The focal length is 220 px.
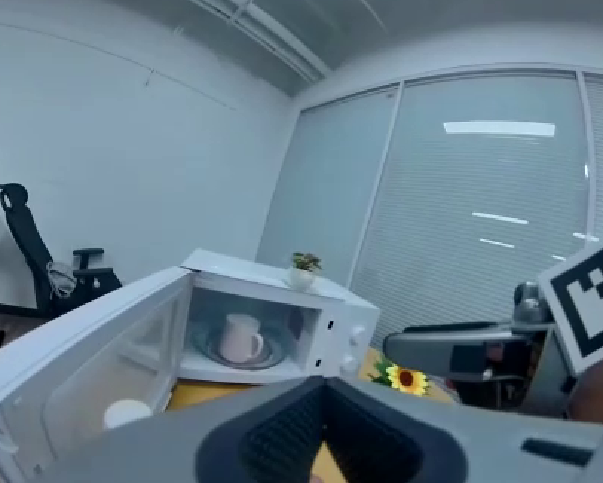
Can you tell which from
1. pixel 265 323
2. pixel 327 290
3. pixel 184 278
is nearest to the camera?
pixel 184 278

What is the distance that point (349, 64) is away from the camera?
6.039 feet

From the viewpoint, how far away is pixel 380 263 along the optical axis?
118.8 cm

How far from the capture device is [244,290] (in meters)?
0.427

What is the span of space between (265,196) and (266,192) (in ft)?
0.158

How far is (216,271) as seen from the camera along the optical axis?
423 millimetres

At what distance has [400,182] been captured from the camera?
3.978 feet

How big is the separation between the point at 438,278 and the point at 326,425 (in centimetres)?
106.1

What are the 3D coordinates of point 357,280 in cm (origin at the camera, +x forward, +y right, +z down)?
(127.7, 32.8, 22.7)

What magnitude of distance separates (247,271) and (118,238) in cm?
170.6

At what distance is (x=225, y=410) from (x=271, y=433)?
0.018 meters

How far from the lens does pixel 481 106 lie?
36.13 inches

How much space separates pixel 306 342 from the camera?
0.514 m

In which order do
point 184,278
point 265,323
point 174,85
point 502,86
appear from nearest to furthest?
point 184,278, point 265,323, point 502,86, point 174,85

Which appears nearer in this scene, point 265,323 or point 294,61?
point 265,323

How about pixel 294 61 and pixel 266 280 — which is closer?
pixel 266 280

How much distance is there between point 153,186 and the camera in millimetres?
1686

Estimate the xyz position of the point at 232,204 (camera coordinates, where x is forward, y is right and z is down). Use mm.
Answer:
(2048, -636, -346)

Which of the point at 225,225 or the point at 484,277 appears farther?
the point at 225,225

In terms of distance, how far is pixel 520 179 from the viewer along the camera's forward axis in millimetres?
737

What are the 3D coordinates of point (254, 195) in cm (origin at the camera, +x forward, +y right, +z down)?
(215.3, -45.1, -44.5)

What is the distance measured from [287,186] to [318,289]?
1660mm

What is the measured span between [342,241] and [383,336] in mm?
644
